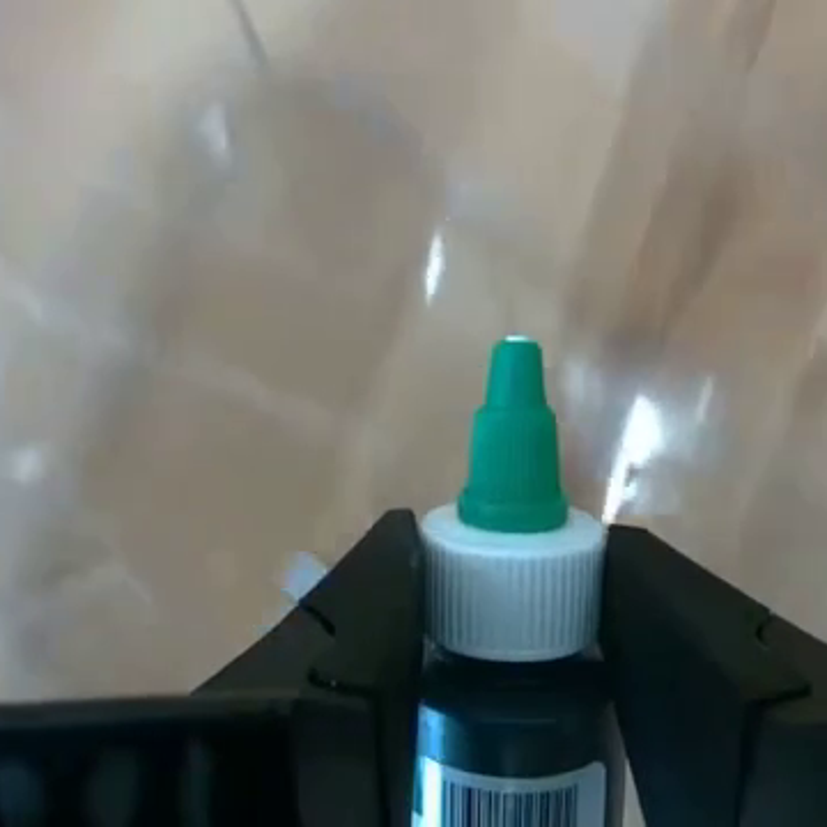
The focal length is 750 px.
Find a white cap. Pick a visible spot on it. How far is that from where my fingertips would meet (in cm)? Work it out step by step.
Where the fingertips would meet: pixel (521, 551), depth ≈ 11.0 cm
White cap: pixel (508, 582), depth ≈ 8.9 cm
Forward = object depth - fingertip depth = 8.9 - 11.0 = -2.1 cm
Right of the fingertips ≈ -0.3 cm
Down from the fingertips ≈ 0.0 cm
Distance = √(forward² + right² + down²) = √((-2.1)² + (-0.3)² + 0.0²) = 2.1 cm
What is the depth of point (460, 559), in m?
0.09
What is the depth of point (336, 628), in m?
0.07
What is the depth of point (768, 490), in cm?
17.5
